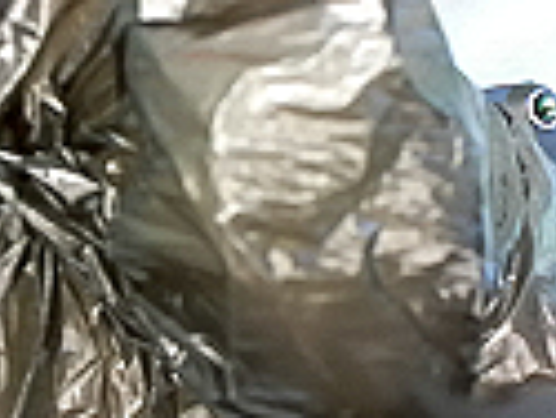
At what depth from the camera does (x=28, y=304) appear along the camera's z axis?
13.6cm

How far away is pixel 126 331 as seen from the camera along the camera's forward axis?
134mm

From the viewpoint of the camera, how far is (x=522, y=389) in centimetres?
12.4

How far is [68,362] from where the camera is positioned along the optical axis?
137mm

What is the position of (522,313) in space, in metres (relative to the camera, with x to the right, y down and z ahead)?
(0.078, 0.033, 0.128)

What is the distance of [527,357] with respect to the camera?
0.410 ft

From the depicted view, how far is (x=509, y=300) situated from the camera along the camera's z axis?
0.414 ft

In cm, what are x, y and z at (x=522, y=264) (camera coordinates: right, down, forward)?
(8.1, 1.8, 13.2)

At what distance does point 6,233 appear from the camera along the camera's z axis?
5.35 inches

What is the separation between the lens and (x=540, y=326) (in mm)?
129

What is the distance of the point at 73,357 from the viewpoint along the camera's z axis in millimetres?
137

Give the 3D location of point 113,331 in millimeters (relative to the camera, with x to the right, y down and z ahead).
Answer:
(-55, 41, 137)
